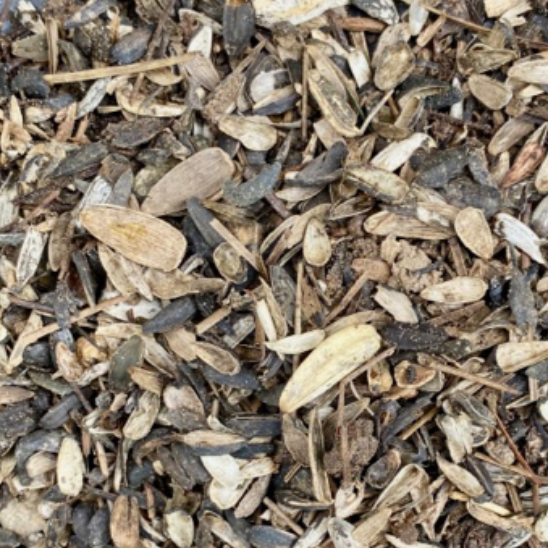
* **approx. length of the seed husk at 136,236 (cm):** 1.8
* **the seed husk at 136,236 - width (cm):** 0.8
